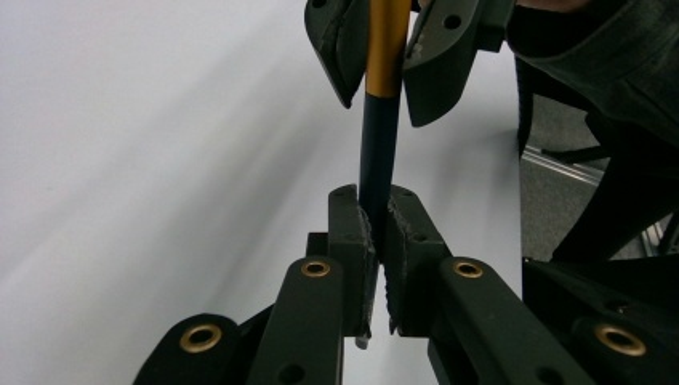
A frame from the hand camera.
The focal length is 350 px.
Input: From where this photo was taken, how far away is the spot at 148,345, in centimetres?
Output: 17.2 centimetres
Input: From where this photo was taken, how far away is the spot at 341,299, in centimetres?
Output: 6.4 centimetres
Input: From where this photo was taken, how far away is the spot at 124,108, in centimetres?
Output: 26.1 centimetres
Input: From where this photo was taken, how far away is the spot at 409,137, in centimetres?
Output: 29.7 centimetres
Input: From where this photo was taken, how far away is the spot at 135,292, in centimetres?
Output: 18.5 centimetres
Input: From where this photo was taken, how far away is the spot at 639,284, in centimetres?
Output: 31.4 centimetres
